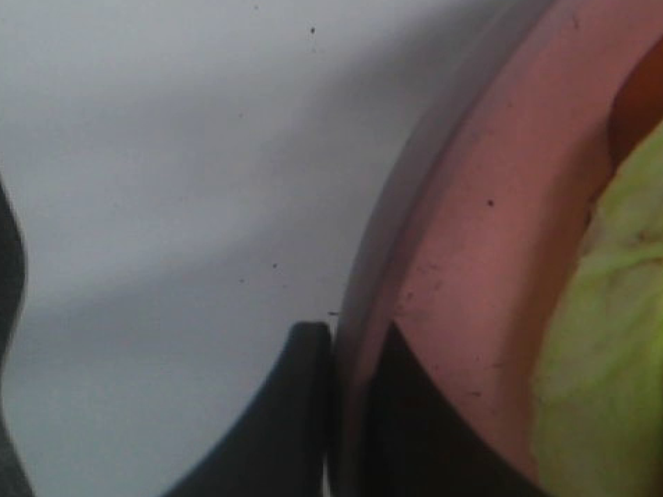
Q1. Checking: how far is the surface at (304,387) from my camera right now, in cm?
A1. 9.4

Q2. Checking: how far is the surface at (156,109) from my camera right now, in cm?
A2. 21.0

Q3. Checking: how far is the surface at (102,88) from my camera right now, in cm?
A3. 20.4

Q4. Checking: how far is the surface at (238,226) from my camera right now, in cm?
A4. 23.3

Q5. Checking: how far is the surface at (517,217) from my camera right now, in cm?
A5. 12.7

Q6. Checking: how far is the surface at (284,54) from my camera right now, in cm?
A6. 21.5

